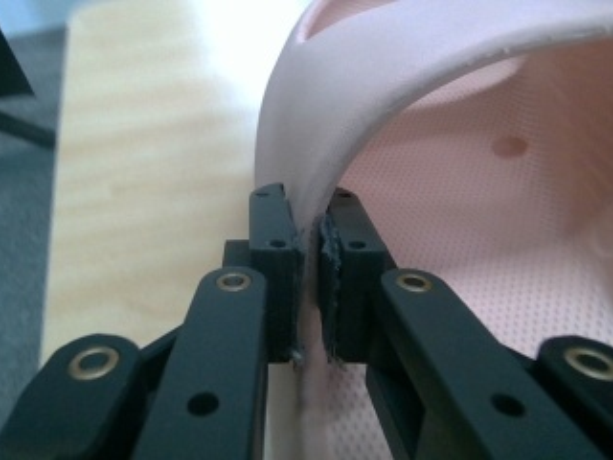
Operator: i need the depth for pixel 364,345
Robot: 8.9 centimetres
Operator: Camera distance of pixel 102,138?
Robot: 21.0 centimetres
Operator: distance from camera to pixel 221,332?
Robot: 6.3 centimetres
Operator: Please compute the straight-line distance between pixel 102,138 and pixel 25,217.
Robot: 93.4 centimetres
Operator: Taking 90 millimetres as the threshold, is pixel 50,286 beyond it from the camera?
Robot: Yes
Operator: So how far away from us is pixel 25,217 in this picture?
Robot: 94.7 centimetres
